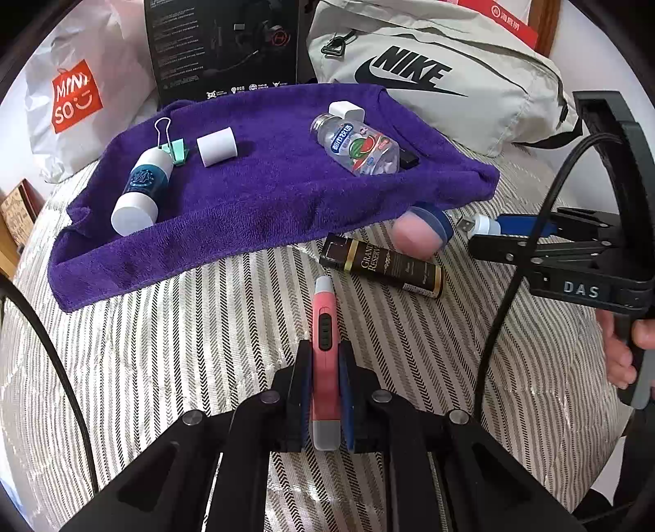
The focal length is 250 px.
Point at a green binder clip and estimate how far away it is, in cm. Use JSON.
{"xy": [174, 143], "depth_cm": 18.0}
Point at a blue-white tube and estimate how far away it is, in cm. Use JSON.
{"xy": [141, 188], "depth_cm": 13.1}
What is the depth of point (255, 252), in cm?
15.3
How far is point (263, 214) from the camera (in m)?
0.130
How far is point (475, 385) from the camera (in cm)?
11.8
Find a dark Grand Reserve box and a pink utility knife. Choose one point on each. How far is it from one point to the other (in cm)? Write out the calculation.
Dark Grand Reserve box: pixel (383, 264), depth ≈ 14.3 cm
Pink utility knife: pixel (324, 327), depth ≈ 11.6 cm
Gap in the image plane ≈ 4.7 cm
Depth gap = 14.3 - 11.6 = 2.7 cm
Distance = sqrt(gap in the image plane^2 + depth gap^2) = sqrt(4.7^2 + 2.7^2) = 5.4 cm
